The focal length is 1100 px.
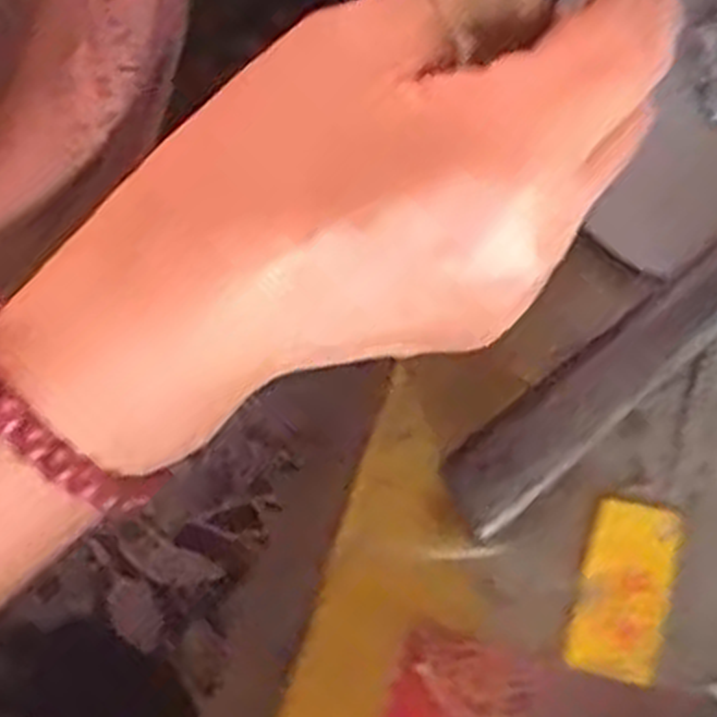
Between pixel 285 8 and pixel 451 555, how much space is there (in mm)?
269

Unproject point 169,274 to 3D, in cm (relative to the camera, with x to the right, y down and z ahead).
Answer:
(-3.9, -1.8, 22.6)

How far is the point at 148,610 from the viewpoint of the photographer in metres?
0.399

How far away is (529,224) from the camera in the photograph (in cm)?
22.6

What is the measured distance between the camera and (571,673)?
0.982 feet

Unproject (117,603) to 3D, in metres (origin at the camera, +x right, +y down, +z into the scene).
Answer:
(-0.084, 0.085, 0.399)

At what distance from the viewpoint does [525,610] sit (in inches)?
11.68

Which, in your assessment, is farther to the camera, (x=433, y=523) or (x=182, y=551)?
(x=182, y=551)

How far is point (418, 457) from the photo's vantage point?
0.290 meters

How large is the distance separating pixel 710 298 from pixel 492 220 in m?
0.100

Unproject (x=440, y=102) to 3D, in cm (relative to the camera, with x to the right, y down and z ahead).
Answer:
(1.7, -5.3, 22.3)

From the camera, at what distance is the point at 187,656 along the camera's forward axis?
0.398 meters

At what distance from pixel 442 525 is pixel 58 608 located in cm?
17.3

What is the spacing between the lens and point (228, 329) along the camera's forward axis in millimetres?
231

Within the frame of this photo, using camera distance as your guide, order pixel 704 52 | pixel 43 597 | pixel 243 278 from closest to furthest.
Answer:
pixel 243 278, pixel 704 52, pixel 43 597

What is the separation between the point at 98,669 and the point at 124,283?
0.222 m

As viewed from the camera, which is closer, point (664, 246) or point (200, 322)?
point (200, 322)

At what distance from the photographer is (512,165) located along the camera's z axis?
21.9cm

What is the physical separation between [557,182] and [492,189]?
0.053ft

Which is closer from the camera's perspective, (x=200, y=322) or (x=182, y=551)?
(x=200, y=322)

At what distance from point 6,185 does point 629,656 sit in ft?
0.731

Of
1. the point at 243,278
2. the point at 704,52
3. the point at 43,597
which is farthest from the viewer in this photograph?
the point at 43,597

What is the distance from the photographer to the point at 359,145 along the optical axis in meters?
0.220
